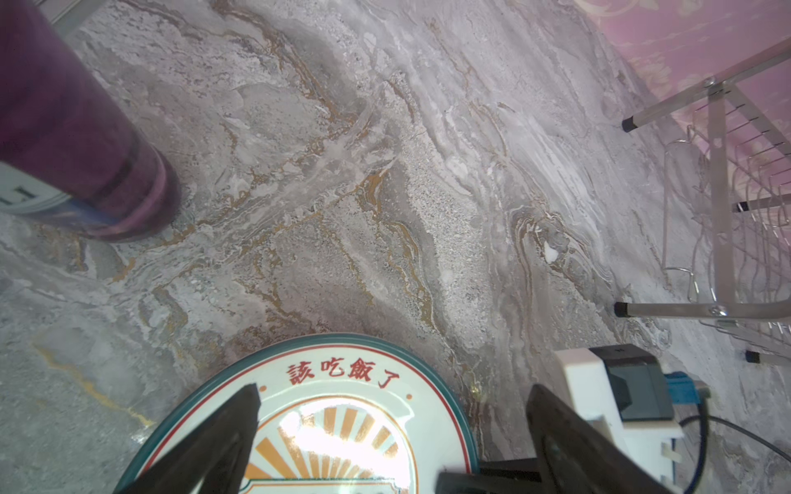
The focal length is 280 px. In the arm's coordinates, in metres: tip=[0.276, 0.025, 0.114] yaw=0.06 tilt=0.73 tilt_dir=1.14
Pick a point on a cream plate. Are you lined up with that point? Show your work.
Cream plate: at (363, 427)
Going straight down, the gripper lands at: (338, 354)
Offset right in the image: about 0.021 m
Offset up in the image: about -0.046 m
Image right, in the arm's axes = (cos(yaw), sin(yaw)) = (cos(0.06), sin(0.06)) = (0.998, 0.060)
Image up, in the arm's axes = (-sin(yaw), cos(yaw)) = (-0.060, 0.998)
Move = offset right * image right + offset up * image up = 0.021 * (0.998, 0.060) + (-0.046) * (-0.060, 0.998) = (0.024, -0.045) m
Goal = tip + move = (0.276, 0.025) + (0.024, -0.045) = (0.300, -0.020) m
Distance to move = sqrt(0.024^2 + (-0.045)^2) = 0.051 m
Lined up (within 0.02 m)? 0.051 >= 0.02, so no
